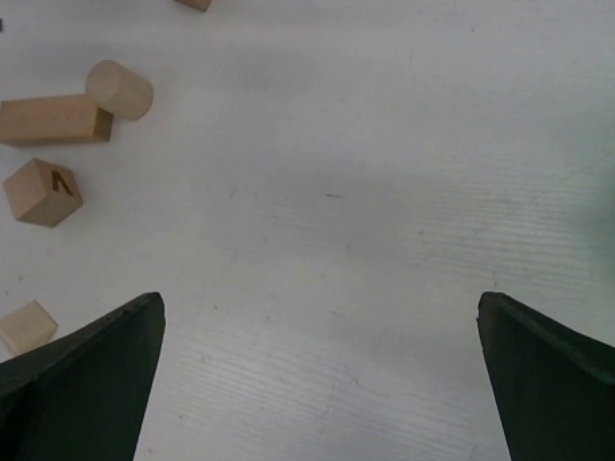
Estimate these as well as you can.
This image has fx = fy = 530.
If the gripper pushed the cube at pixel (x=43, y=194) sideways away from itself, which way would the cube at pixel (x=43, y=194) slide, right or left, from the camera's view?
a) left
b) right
a
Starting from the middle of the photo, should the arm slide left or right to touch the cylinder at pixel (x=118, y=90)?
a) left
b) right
a
